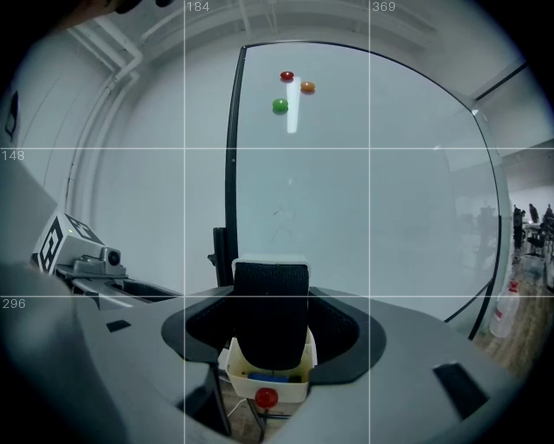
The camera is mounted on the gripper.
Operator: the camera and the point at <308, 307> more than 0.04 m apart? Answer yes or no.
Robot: Yes
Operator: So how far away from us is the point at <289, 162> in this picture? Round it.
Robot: 0.20 m
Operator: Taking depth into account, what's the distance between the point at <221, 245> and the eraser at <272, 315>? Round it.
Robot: 0.15 m
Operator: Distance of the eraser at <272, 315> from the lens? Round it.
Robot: 0.09 m
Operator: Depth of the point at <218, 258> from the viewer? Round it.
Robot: 0.20 m
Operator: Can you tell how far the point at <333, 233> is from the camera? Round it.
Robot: 0.20 m
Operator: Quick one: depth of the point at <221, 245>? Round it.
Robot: 0.21 m
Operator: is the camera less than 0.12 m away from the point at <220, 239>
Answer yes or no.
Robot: No
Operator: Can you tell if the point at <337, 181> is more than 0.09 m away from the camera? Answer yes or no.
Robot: Yes
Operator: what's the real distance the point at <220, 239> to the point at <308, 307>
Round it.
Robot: 0.17 m
